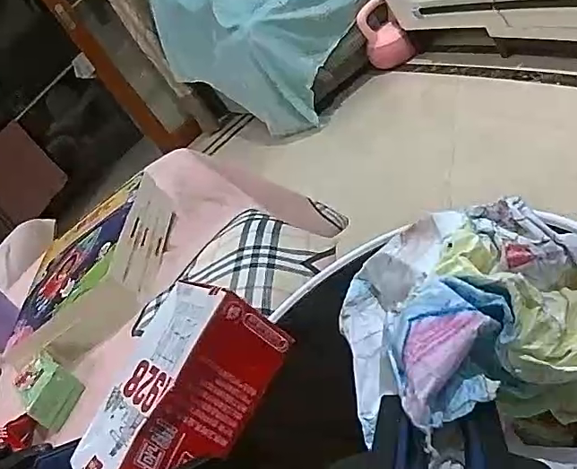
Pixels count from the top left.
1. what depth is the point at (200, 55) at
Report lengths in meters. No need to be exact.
about 2.27m
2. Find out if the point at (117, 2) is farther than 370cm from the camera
nope
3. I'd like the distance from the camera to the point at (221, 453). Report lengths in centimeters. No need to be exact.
about 17cm
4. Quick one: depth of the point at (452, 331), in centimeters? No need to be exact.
about 10cm
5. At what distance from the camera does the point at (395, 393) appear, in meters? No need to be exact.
about 0.11m
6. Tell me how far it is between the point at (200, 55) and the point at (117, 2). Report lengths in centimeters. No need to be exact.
about 62cm
